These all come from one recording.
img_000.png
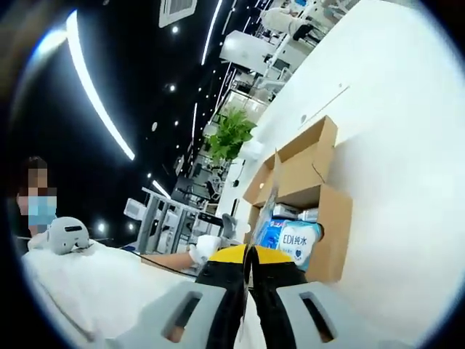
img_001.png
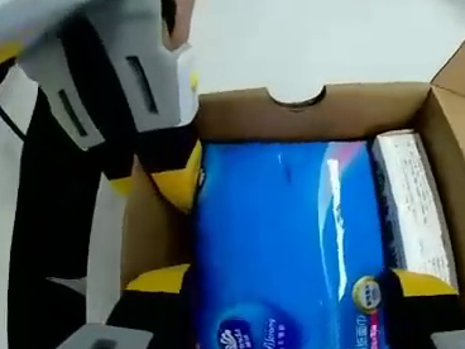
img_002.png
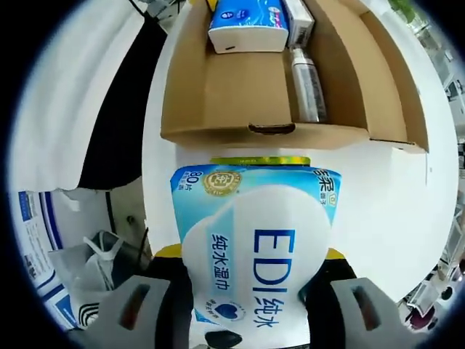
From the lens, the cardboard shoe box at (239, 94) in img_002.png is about 0.171 m away.
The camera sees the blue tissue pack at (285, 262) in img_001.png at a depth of 0.115 m.
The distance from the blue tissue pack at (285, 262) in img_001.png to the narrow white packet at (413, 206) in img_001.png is 0.068 m.
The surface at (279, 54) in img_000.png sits 2.242 m from the camera.
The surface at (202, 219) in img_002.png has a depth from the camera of 0.067 m.
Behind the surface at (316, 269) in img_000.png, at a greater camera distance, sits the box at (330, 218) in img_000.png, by 0.030 m.
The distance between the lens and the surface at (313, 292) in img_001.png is 0.106 m.
